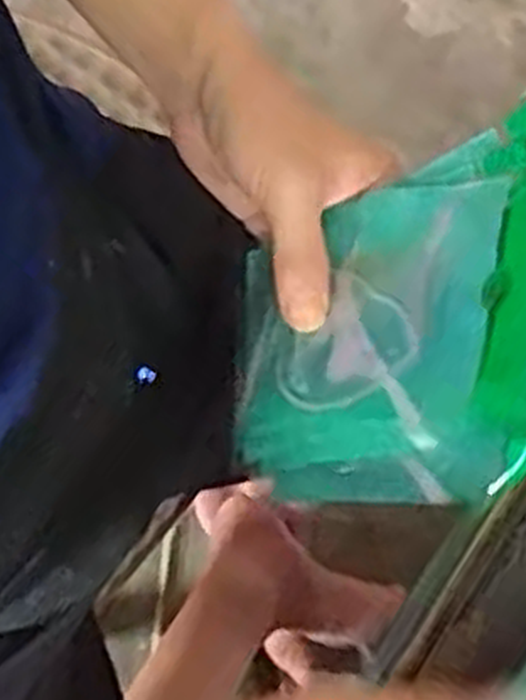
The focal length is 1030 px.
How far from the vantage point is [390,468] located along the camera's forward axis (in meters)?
0.399

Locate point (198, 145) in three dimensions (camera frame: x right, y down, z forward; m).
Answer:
(-0.028, -0.089, 0.446)

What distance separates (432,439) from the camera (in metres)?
0.384

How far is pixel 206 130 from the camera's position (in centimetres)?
43.5

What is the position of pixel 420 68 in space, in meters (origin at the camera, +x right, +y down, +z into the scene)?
(0.188, -0.336, 1.190)

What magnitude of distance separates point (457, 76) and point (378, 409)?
2.879ft

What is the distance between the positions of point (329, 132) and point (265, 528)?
1.912ft

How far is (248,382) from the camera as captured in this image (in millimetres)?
435

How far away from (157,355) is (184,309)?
0.030m

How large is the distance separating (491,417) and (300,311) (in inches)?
3.69

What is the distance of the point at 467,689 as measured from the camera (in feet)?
1.089

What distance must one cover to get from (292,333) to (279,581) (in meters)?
0.532

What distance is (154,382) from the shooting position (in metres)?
0.575

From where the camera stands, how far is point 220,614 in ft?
2.974

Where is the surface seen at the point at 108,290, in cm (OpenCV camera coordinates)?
(-8.2, -3.3, 56.1)

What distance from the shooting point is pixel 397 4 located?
3.972 ft

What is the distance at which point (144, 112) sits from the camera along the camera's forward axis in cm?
73.0
